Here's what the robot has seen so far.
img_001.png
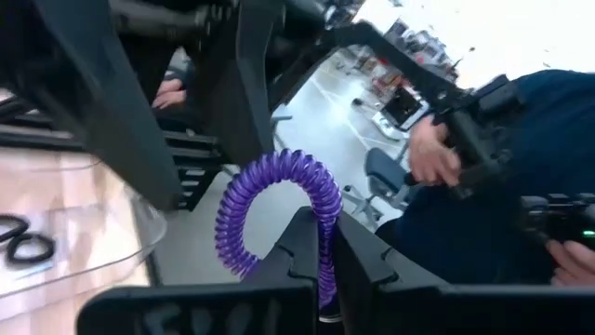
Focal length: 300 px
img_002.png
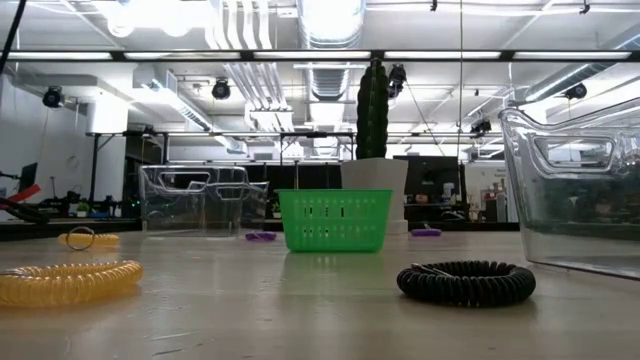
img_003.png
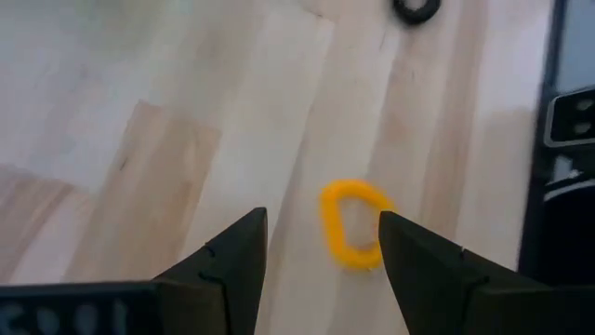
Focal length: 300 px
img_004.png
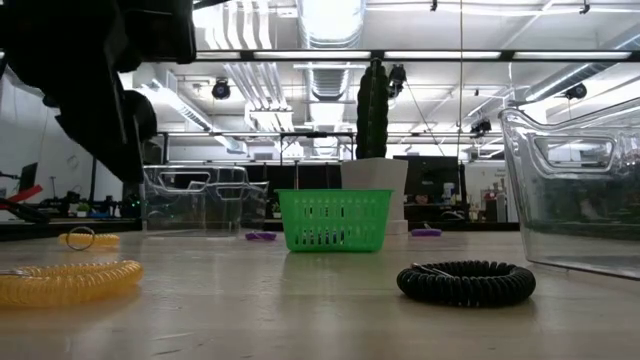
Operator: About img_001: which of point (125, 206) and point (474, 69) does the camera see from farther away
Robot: point (474, 69)
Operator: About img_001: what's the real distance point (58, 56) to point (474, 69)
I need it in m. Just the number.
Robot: 4.86
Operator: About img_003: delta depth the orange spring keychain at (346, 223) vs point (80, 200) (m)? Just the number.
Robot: 0.04
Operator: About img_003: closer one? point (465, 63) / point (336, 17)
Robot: point (336, 17)
